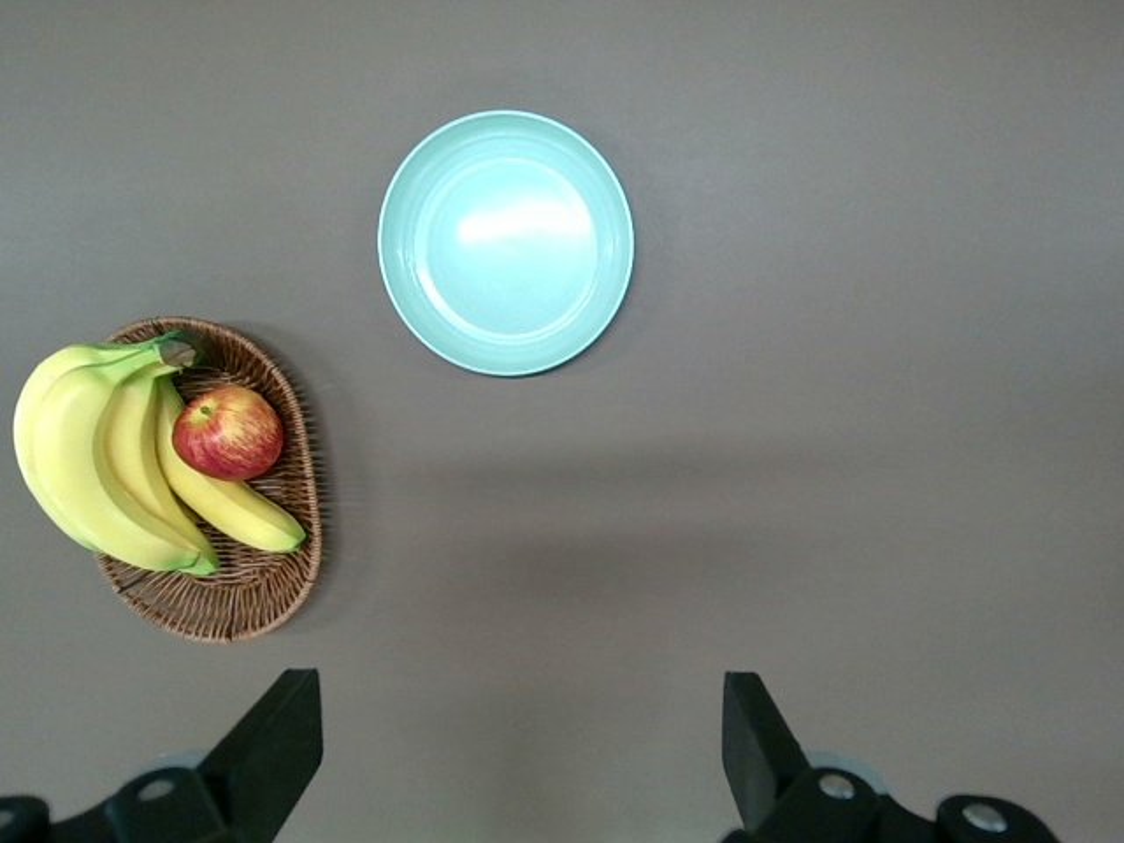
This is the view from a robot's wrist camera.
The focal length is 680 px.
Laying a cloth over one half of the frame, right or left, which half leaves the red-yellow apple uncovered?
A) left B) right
B
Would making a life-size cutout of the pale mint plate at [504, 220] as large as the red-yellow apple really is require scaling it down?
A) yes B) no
A
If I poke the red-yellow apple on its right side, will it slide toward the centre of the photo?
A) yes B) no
B
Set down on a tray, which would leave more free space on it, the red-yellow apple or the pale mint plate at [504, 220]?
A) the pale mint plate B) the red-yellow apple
B
